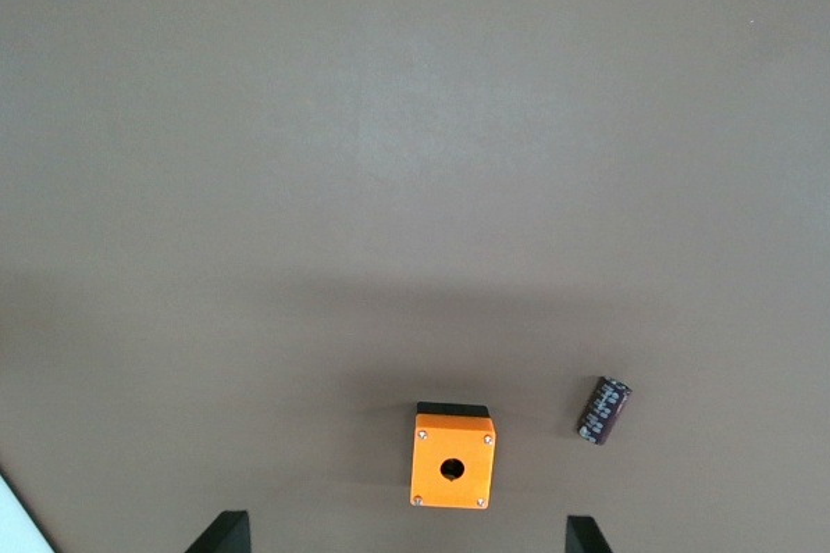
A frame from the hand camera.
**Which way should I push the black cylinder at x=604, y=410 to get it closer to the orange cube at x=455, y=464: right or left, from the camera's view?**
left

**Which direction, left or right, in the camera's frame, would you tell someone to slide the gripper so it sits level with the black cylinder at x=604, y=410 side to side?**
right

